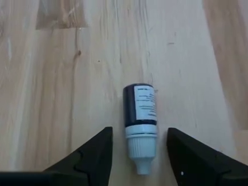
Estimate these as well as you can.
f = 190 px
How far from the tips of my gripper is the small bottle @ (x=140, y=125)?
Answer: 1.3 cm.
